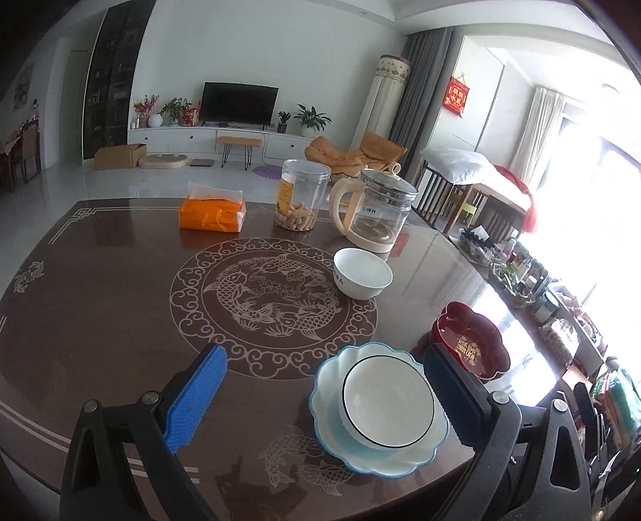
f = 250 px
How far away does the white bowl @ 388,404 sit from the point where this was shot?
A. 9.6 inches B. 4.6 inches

A

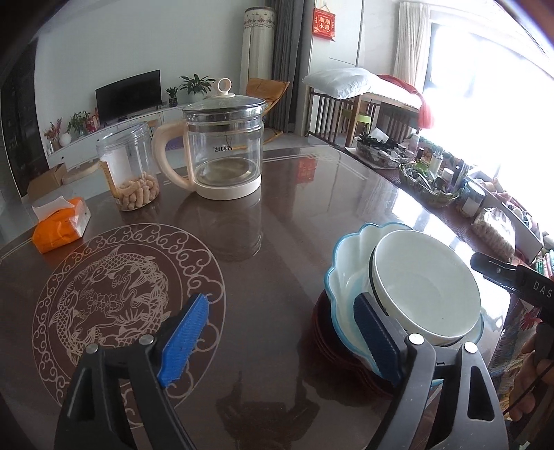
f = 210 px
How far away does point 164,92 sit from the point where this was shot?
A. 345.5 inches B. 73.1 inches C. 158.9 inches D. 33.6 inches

B

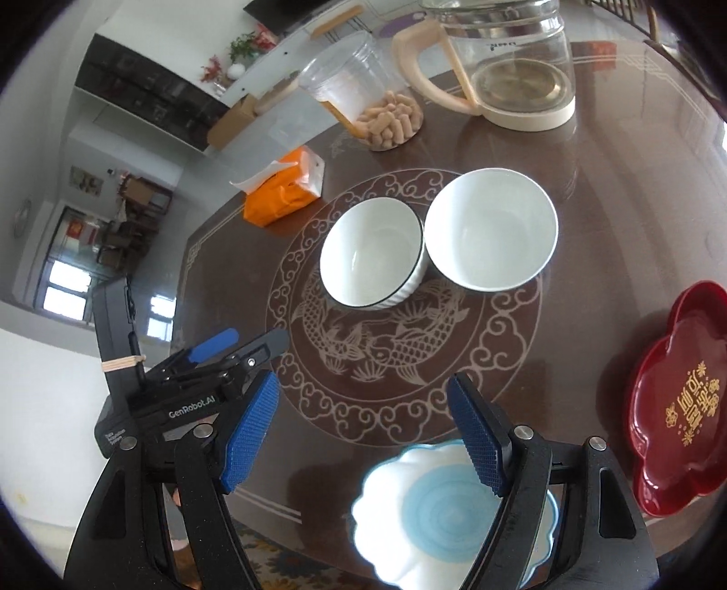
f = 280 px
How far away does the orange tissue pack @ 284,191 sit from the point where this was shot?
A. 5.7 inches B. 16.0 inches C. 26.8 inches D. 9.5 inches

B

